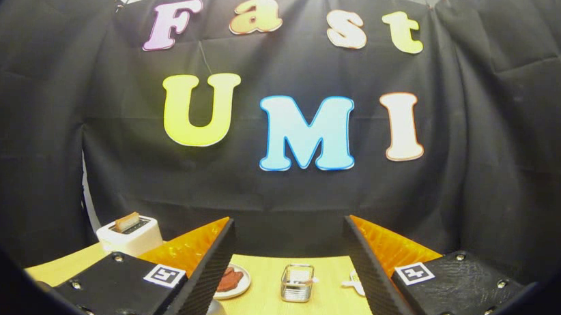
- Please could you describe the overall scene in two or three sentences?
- A gripper with two orange and black fingers reaches over a light yellow surface holding a few items, including a white toaster on the left and a small metallic object in the middle. Behind it hangs a dark, wrinkled cloth decorated with large colourful letters. The letters read "Fast UMI".
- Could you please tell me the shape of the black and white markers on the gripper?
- The black and white markers are square.
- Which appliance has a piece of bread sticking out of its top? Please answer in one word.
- Toaster
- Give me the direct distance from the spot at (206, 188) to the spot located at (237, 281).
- 40.0 cm
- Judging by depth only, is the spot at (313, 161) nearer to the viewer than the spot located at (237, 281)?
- nope
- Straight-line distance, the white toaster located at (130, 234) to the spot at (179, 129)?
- 46.5 cm
